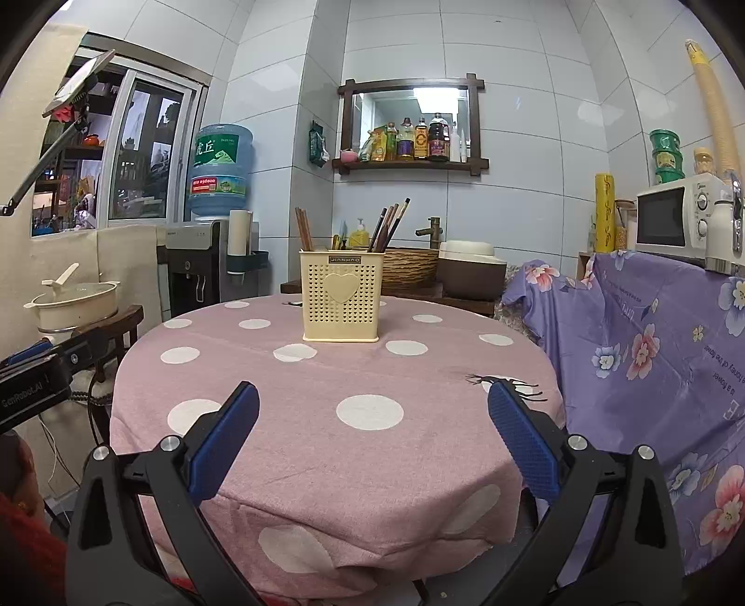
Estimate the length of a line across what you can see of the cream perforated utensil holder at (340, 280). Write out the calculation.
Real size ≈ 13.0 cm
Edge pixels: (302, 296), (379, 296)
Size in the image = 379 - 302 = 77 px
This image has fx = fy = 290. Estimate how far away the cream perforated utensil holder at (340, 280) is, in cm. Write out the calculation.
Distance = focal length × real size / size in the image = 290 × 13.0 / 77 = 49.0 cm
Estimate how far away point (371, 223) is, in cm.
141.6
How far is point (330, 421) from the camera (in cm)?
27.0
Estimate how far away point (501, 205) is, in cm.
121.6
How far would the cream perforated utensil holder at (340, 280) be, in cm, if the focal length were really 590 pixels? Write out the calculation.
Distance = focal length × real size / size in the image = 590 × 13.0 / 77 = 99.6 cm
